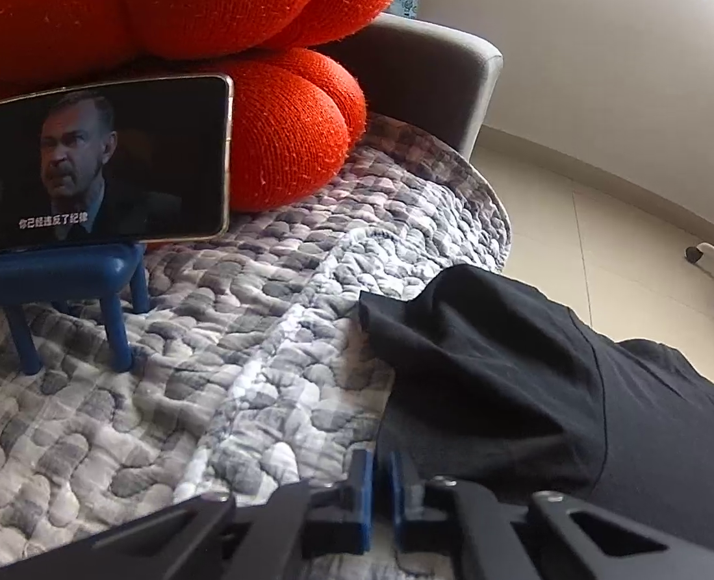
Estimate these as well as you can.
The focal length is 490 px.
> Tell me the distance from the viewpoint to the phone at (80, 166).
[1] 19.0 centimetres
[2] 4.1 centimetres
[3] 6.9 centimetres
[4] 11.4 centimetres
1
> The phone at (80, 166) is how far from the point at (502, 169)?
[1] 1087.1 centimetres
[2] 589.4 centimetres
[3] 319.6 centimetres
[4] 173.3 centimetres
4
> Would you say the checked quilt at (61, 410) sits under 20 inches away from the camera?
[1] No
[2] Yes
2
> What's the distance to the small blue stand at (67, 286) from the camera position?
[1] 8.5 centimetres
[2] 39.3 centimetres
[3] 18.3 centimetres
3
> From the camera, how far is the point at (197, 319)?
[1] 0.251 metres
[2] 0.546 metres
1
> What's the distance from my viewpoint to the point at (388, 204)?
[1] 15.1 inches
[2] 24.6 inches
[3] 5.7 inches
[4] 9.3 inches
1
